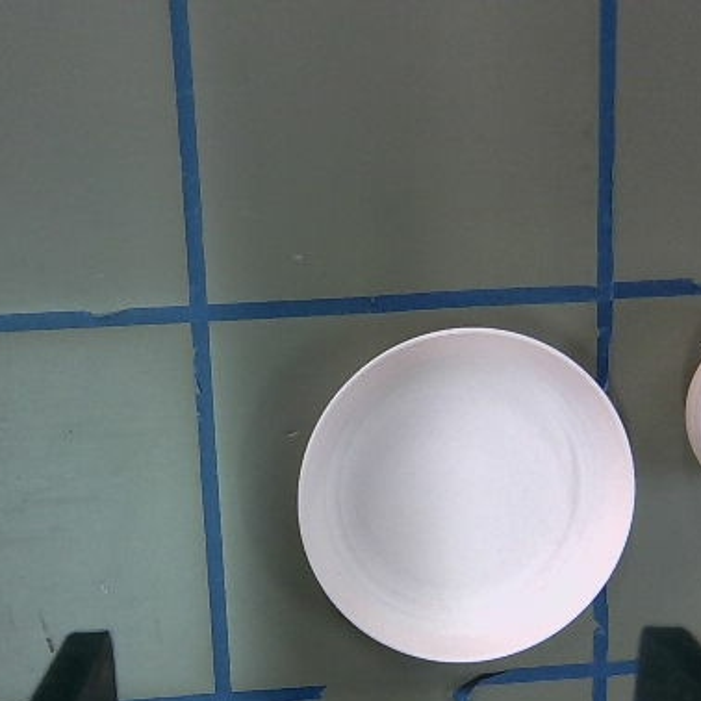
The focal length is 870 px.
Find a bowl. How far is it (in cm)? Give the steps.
Pixel: (468, 483)
Edge pixels: (299, 495), (633, 495)
Span in pixels = 633 - 299 = 334 px
True span ~ 19.6 cm
Distance = focal length * true span / span in pixels = 870 * 19.6 / 334 = 51.1 cm
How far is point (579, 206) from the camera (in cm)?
50.5
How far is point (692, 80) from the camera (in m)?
0.498
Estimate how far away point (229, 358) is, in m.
0.505
